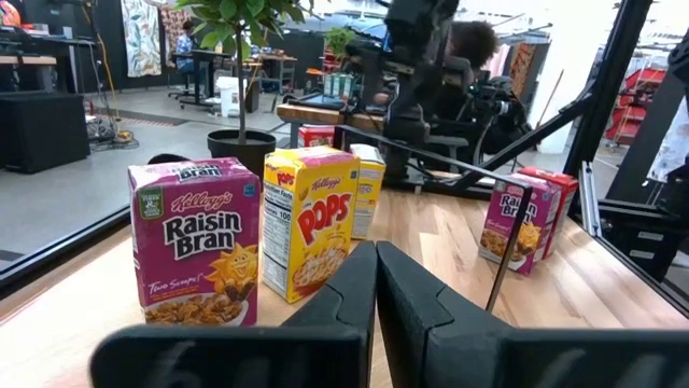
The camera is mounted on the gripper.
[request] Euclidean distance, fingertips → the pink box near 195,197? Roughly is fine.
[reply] 15 cm
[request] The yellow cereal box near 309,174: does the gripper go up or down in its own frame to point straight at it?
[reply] down
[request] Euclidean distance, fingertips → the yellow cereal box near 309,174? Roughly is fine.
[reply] 17 cm
